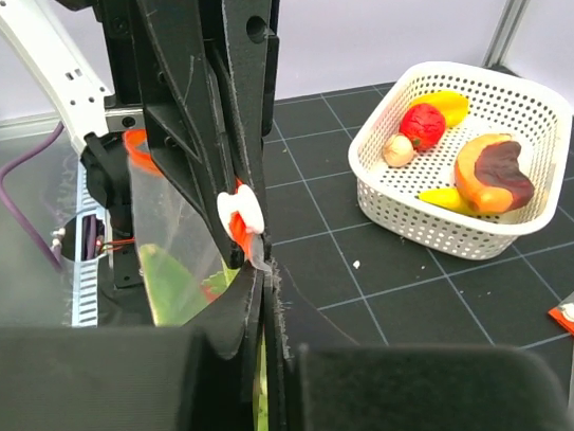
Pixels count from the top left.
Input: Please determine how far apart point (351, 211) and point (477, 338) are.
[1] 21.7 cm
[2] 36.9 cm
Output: 1
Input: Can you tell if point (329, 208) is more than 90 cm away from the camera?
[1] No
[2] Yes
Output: 1
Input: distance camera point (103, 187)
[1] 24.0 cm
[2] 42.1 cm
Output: 2
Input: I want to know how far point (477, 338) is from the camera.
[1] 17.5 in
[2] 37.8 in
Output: 1
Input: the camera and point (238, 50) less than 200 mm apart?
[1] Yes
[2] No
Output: 1
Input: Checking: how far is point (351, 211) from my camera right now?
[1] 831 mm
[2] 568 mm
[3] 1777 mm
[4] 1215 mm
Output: 2
